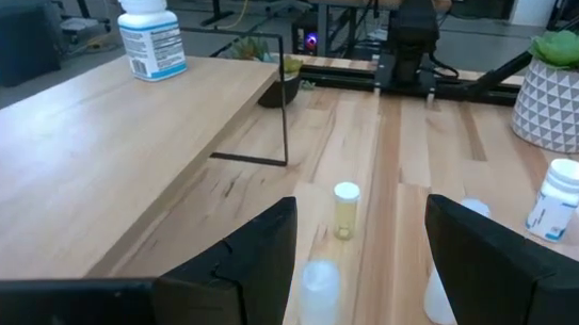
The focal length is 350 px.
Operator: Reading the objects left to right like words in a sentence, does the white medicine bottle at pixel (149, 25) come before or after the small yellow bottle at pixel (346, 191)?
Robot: before
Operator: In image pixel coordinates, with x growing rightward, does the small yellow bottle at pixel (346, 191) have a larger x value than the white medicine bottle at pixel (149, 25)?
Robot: yes
